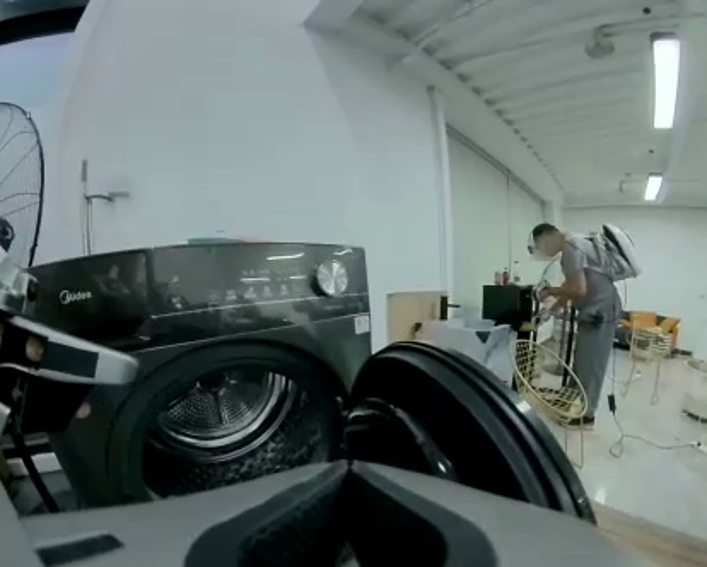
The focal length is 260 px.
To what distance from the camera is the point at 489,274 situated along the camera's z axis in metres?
2.744

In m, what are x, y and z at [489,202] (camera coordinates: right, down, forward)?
(1.567, -0.988, 2.843)

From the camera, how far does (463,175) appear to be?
2.517 metres

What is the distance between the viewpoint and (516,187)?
3.449 metres

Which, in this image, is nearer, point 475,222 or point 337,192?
point 337,192

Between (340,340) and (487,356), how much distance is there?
3.806 feet

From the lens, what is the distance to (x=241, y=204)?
110.8cm

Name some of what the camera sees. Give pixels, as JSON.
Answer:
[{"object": "door", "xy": [482, 414]}]

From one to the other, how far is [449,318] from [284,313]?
5.605 ft

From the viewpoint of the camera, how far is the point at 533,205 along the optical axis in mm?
3932

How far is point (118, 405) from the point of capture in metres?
0.251

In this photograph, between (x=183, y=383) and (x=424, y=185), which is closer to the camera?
(x=183, y=383)

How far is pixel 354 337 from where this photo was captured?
0.502 meters

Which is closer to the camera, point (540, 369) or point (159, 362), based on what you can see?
point (159, 362)

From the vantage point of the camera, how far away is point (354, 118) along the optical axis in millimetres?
1501

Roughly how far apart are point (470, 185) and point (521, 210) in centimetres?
159.5

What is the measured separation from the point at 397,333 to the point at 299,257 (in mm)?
1308

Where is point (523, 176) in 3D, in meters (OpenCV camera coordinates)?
(2.532, -1.699, 3.491)
